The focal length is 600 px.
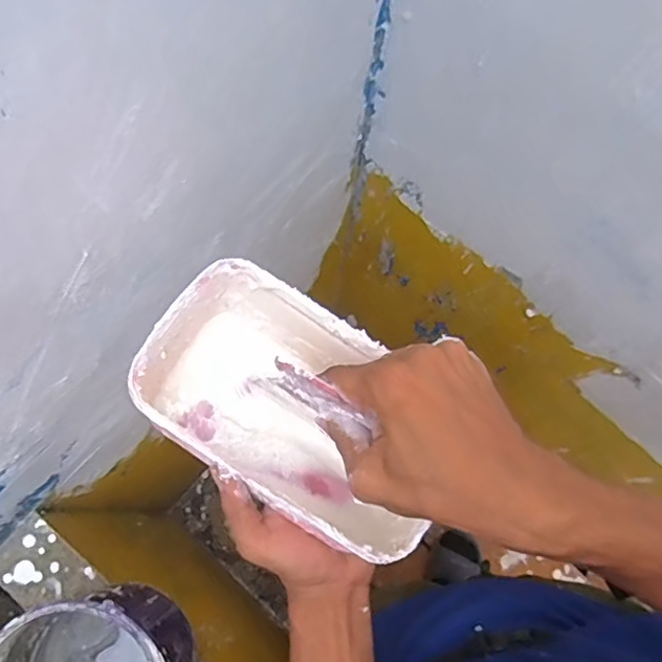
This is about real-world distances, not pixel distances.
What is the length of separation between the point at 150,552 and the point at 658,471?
84.9cm

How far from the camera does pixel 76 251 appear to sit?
1.485 ft

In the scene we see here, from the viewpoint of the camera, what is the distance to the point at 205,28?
16.63 inches

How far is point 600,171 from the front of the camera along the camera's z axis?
0.61 meters

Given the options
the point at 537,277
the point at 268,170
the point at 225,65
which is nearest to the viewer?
the point at 225,65

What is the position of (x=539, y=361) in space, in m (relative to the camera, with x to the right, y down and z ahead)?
(0.324, 0.054, 0.977)

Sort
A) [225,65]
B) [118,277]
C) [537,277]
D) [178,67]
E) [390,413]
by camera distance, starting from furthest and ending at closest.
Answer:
[537,277] → [118,277] → [225,65] → [178,67] → [390,413]

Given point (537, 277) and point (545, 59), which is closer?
point (545, 59)

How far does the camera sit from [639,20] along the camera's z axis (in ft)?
1.55

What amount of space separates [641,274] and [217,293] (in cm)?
48.2

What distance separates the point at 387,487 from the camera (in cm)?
28.6

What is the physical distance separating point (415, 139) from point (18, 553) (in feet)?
2.33

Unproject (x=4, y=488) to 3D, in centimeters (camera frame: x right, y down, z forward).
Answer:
(-36.2, 17.4, 62.5)

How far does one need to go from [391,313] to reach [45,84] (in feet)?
3.10

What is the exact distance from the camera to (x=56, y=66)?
0.33 meters

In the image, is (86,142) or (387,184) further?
(387,184)

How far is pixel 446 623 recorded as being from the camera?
54.6cm

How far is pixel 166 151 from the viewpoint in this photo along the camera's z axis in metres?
0.47

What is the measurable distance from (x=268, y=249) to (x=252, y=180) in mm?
193

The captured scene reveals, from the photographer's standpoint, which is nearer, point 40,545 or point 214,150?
point 214,150

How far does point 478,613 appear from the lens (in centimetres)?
54.0

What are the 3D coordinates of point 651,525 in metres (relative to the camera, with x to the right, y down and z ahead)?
(0.151, 0.093, 0.289)

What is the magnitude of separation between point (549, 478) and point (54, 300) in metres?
0.38
